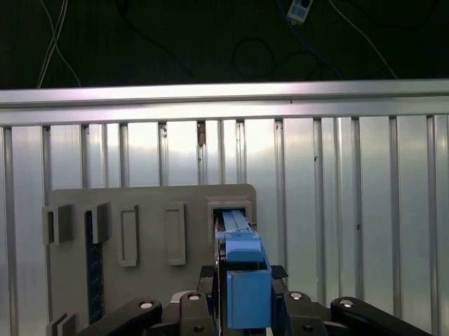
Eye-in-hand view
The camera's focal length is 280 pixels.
[request] What's the as-the-crow-flies distance from the disk at 242,269 to the point at 124,212? Report lengths in centimeters. Round it. Number only.
[reply] 17
[request] What's the as-the-crow-flies distance from the point at 339,53 to the point at 157,229? Report lengths in centimeters. Round it. Number only.
[reply] 114
[request] closest to cam between the disk at 242,269 and the point at 91,322?
[reply] disk at 242,269
[request] I'd like the distance from the camera to the point at 339,53. Report lengths in centimeters. Round it. Number only.
[reply] 113
[request] Answer this for the image: the point at 124,212 closer to the camera than the point at 228,39? Yes or no?
[reply] yes
[request] depth of the point at 369,133
Report lengths in centimeters. Round it. Number only.
[reply] 29
[request] Say the depth of the point at 157,229. Report lengths in centimeters. Round it. Number only.
[reply] 28
[request] the depth at the point at 350,175? Report lengths in centimeters. Round it. Number only.
[reply] 29
